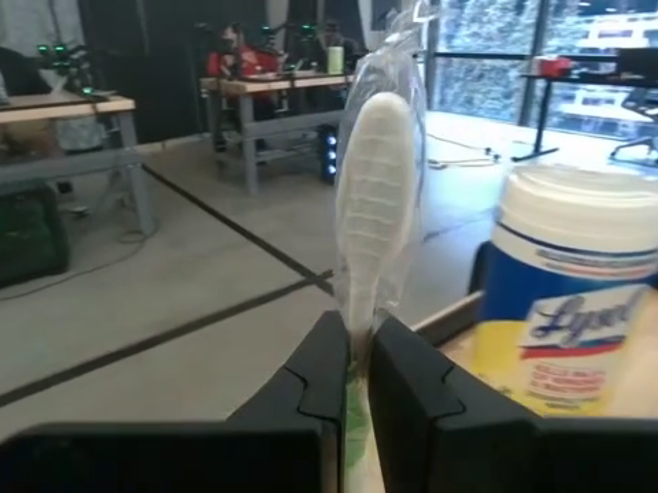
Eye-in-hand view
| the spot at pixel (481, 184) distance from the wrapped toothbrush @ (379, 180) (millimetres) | 4043 |
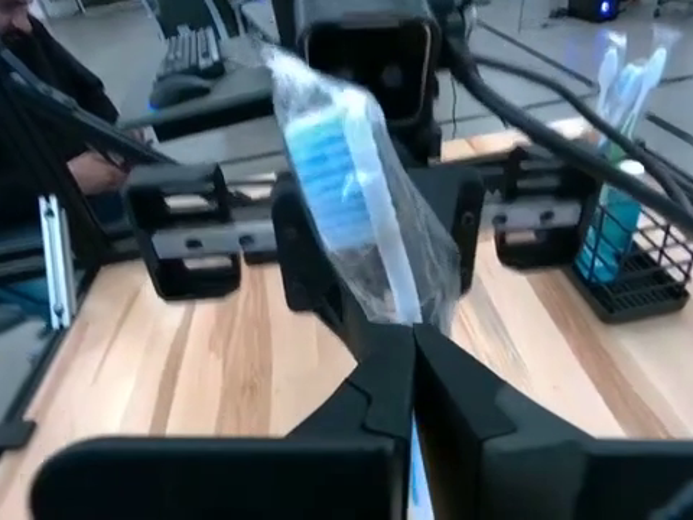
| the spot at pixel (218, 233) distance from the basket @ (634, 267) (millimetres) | 414 |
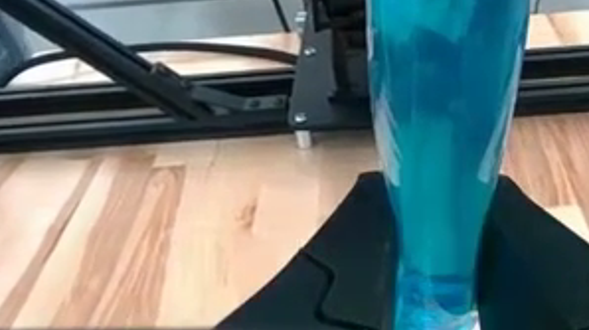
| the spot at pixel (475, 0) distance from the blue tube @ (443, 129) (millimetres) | 17 |
